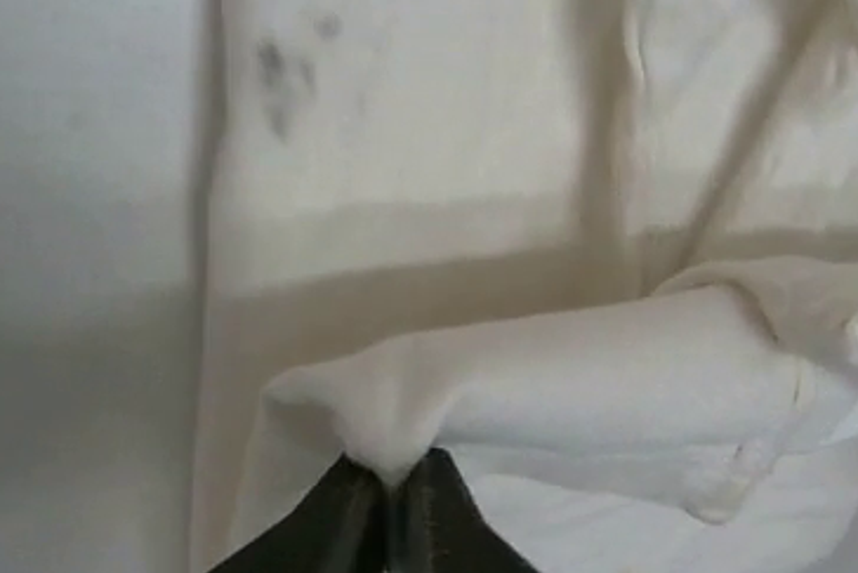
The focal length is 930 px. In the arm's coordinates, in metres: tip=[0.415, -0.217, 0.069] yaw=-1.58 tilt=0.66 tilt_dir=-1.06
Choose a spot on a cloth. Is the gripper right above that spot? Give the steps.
Cloth: pixel (675, 41)
Going straight down, the gripper lands at: (390, 460)
Offset right in the picture ~ 0.095 m
Offset up in the picture ~ 0.046 m
Picture right, in the arm's axes = (cos(yaw), sin(yaw)) = (cos(-1.58), sin(-1.58)) = (-0.009, -1.000)
Picture up, in the arm's axes = (-sin(yaw), cos(yaw)) = (1.000, -0.009)
Move = offset right * picture right + offset up * picture up = 0.095 * (-0.009, -1.000) + 0.046 * (1.000, -0.009) = (0.045, -0.095) m
Target = tip + move = (0.415, -0.217) + (0.045, -0.095) = (0.460, -0.312) m
Distance to move = sqrt(0.045**2 + (-0.095)**2) = 0.105 m
Lined up (within 0.02 m)? 0.105 >= 0.02, so no
